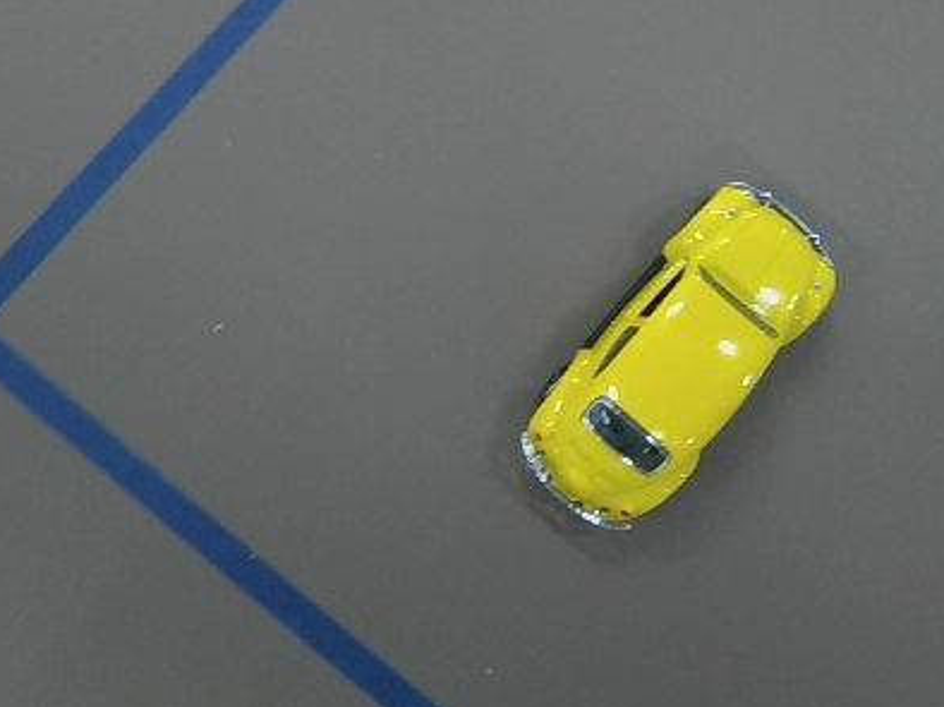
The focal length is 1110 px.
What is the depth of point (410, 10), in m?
0.357
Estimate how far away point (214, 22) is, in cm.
34.9
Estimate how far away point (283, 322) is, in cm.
33.7
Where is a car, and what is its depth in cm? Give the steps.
Position in the image: (739, 283)
Endpoints: (559, 499), (799, 218)
Span in the image = √((799 - 559)² + (499 - 218)²) = 370 px
Physical span ≈ 11.2 cm
Depth = focal length × physical span / span in the image = 1110 × 11.2 / 370 = 33.6 cm
